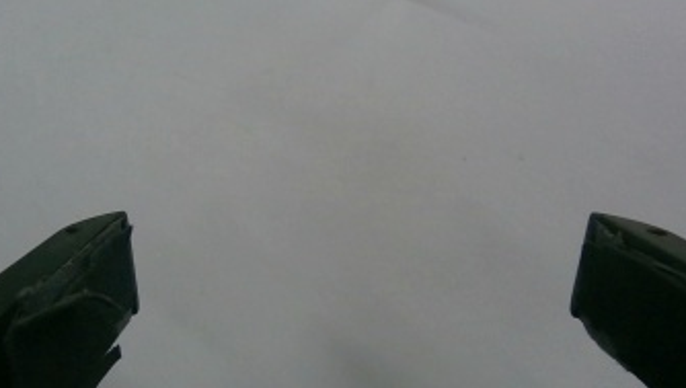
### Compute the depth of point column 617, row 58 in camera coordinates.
It's roughly 248mm from the lens.

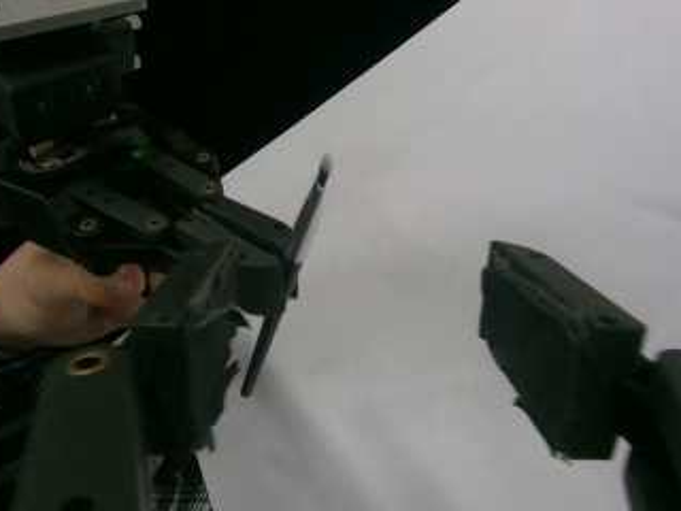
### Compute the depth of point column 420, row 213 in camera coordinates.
It's roughly 330mm from the lens.

